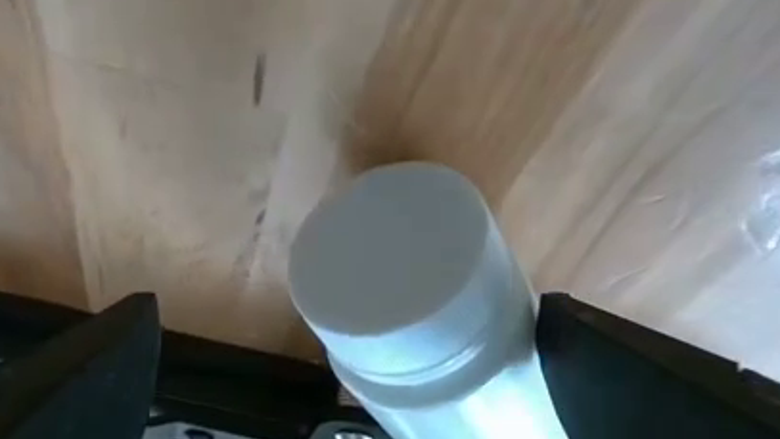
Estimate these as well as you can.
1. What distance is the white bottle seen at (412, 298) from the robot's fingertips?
roughly 15 millimeters
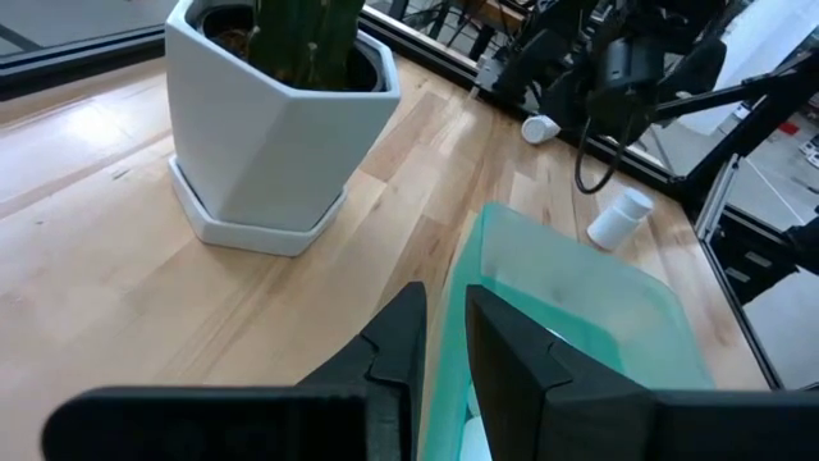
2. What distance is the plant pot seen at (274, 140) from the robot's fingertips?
roughly 161 millimeters
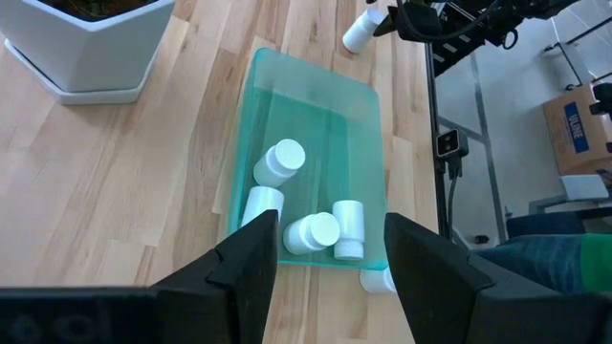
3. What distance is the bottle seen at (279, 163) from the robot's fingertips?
roughly 228 millimeters
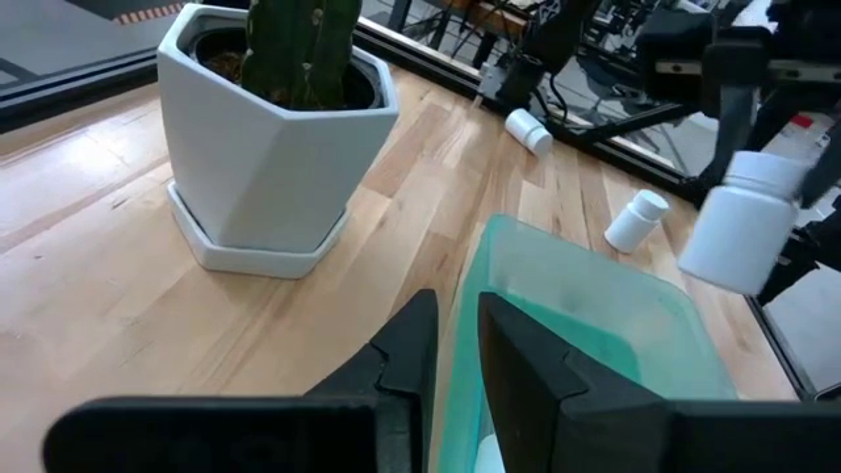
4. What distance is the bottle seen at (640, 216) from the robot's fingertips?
roughly 439 millimeters
